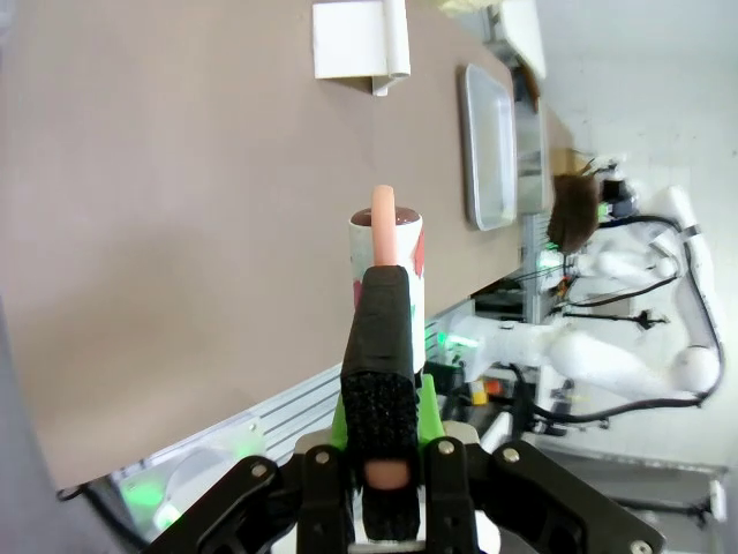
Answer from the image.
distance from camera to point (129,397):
30.0 centimeters
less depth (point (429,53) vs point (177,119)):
point (177,119)
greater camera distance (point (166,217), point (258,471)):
point (166,217)
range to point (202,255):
35.0 centimeters
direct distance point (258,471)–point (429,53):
75.7 centimeters
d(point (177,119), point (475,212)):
63.6 centimeters
